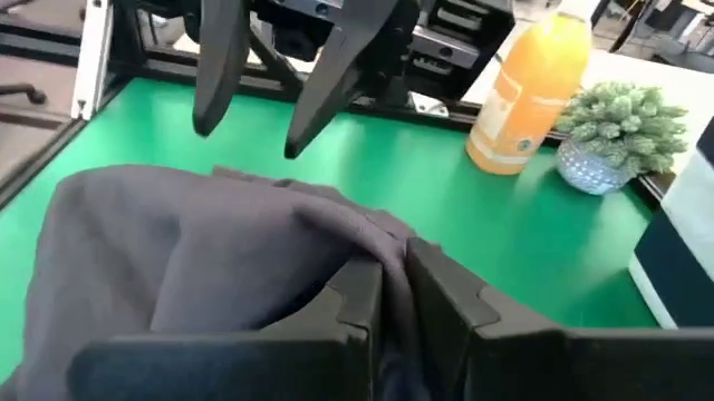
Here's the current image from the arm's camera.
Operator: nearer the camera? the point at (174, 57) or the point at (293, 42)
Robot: point at (293, 42)
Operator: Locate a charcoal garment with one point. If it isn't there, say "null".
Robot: (389, 236)
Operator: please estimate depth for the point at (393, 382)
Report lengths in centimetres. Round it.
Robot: 9
